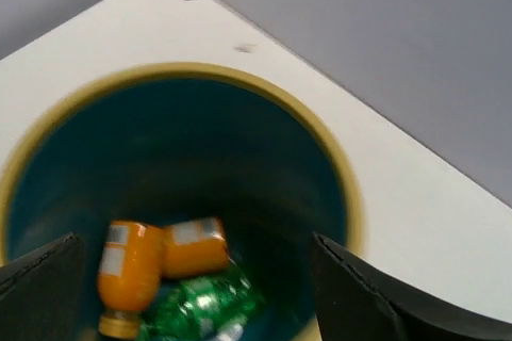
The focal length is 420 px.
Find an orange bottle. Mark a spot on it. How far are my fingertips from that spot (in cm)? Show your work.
Where the fingertips would meet: at (195, 243), depth ~ 14.9 cm
Orange bottle: at (129, 280), depth ~ 41.8 cm
Forward = object depth - fingertip depth = 41.8 - 14.9 = 26.9 cm
Right of the fingertips ~ -7.8 cm
Down from the fingertips ~ 6.7 cm
Total distance = sqrt(forward**2 + right**2 + down**2) = sqrt(26.9**2 + (-7.8)**2 + 6.7**2) = 28.8 cm
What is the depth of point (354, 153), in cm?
62.5
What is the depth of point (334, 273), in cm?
11.8
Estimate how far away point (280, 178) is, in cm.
37.5
